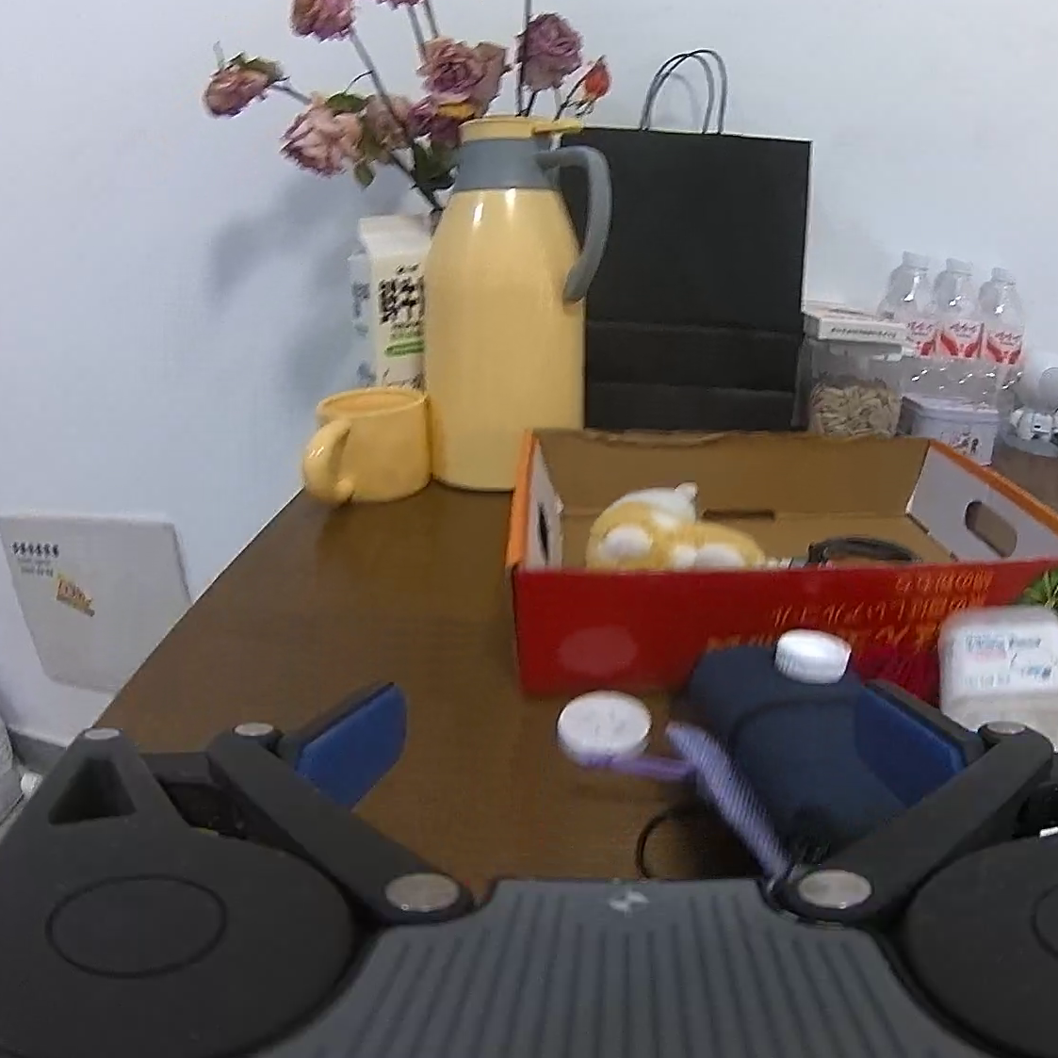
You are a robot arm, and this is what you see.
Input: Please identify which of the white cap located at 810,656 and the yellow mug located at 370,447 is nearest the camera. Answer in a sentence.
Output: That's the white cap.
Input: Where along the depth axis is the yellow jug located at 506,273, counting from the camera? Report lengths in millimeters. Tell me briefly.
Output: 524 millimeters.
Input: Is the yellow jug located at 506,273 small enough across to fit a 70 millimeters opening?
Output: no
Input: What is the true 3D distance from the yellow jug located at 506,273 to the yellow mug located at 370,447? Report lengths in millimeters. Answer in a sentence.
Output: I'd say 176 millimeters.
